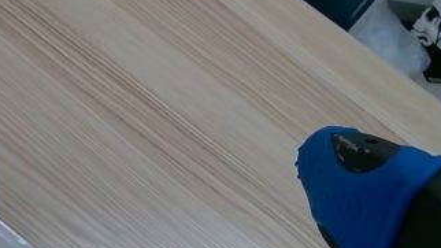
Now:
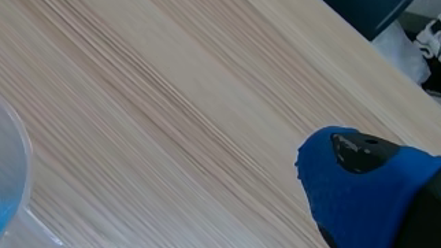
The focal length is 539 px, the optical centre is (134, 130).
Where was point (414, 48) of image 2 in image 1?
[412, 37]
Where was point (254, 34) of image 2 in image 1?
[226, 33]
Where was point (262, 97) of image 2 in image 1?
[237, 93]
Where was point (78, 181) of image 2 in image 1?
[56, 187]
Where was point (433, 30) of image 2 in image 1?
[429, 18]
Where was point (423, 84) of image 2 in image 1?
[425, 72]
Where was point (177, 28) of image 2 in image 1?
[148, 32]
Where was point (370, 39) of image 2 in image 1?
[347, 28]
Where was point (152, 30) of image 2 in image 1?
[124, 37]
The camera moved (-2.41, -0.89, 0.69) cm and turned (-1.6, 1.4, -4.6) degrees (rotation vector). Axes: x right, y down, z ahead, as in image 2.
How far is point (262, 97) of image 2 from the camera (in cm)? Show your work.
In image 1: (237, 93)
Lens distortion: small
With the camera's turn undone = (237, 93) rotated by (1.6, -1.4, 4.6) degrees = (227, 86)
Disparity in x = 227 - 262 = -35 px
Pixels from centre = 227 - 134 = 93 px
Depth = (focal length · move right - pixels from centre · move ahead) / disparity = (539 · (-2.41) - 93 · 0.69) / (-35) = (-1298.99 - 64.17) / (-35) = -1363.16 / (-35) = 38.9 cm
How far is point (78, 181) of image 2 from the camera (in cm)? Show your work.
In image 1: (56, 187)
Lens distortion: small
With the camera's turn undone = (56, 187) rotated by (1.6, -1.4, 4.6) degrees = (39, 165)
Disparity in x = 39 - 78 = -39 px
Pixels from centre = 39 - 134 = -95 px
Depth = (focal length · move right - pixels from centre · move ahead) / disparity = (539 · (-2.41) - (-95) · 0.69) / (-39) = (-1298.99 - (-65.55)) / (-39) = -1233.44 / (-39) = 31.6 cm
